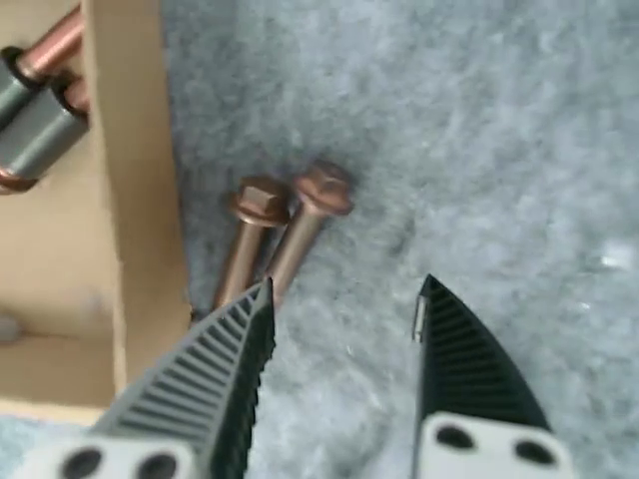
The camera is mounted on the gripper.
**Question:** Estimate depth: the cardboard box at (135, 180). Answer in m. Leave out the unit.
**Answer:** 0.142

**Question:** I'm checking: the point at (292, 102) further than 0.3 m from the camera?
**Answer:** No

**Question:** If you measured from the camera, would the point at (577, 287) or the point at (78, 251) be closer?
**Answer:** point at (577, 287)

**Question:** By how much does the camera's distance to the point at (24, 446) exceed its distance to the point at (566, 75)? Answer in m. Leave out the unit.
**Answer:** 0.084

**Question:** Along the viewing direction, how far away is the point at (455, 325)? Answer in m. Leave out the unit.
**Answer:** 0.105

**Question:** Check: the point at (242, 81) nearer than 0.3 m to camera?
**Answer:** Yes

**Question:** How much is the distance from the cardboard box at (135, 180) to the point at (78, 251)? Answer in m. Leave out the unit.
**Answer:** 0.065

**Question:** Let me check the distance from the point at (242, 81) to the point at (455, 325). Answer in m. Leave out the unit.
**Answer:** 0.103

